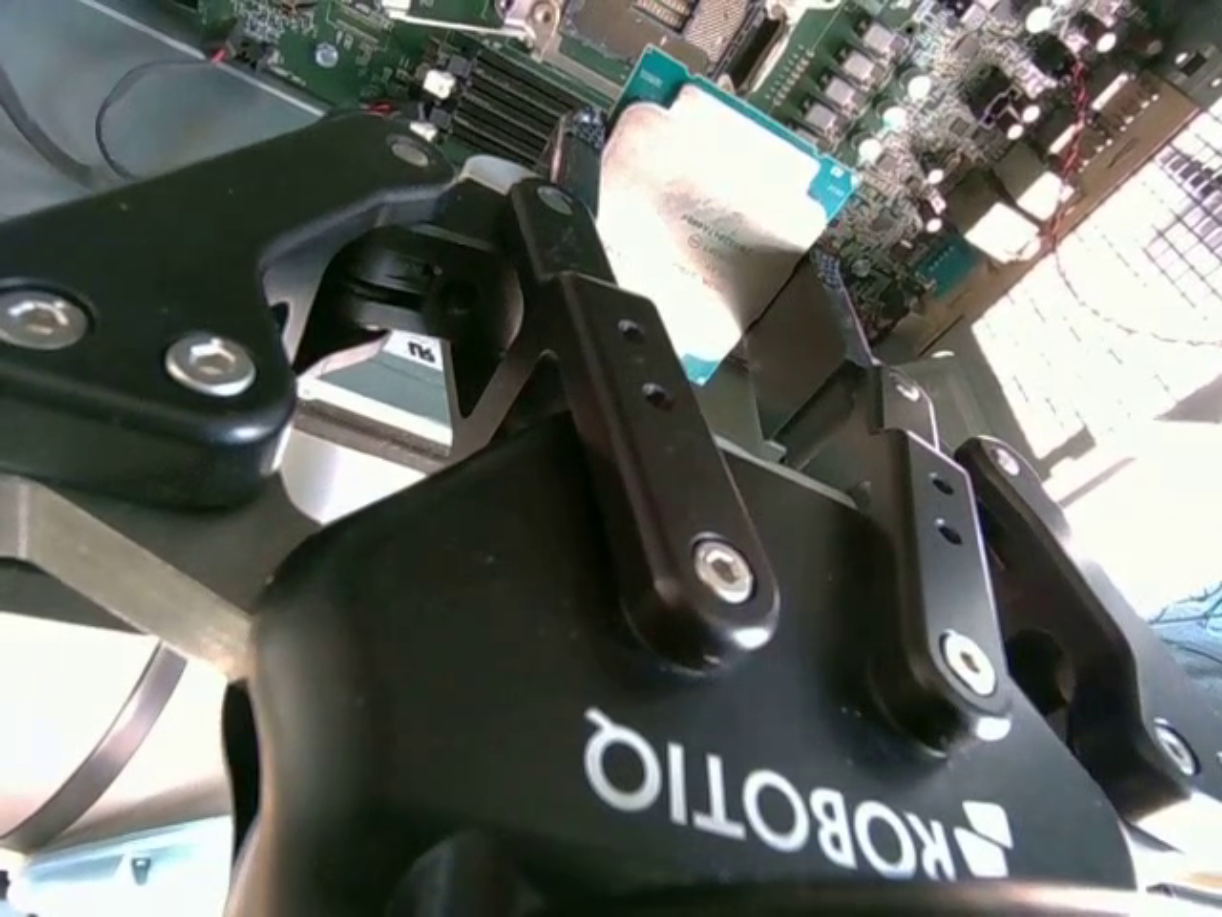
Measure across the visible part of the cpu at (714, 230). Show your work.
True span ≈ 3.9 cm
Edge pixels: (608, 147), (781, 282)
Span in the image = √((781 − 608)² + (282 − 147)²) = 219 px
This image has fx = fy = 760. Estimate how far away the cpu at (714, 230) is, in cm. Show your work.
Distance from the camera = focal length × true span / span in the image = 760 × 3.9 / 219 = 13.5 cm
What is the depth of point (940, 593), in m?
0.073
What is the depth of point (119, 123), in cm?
22.4
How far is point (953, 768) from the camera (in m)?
0.066
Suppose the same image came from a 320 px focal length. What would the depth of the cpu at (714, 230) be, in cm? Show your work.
Distance from the camera = focal length × true span / span in the image = 320 × 3.9 / 219 = 5.7 cm
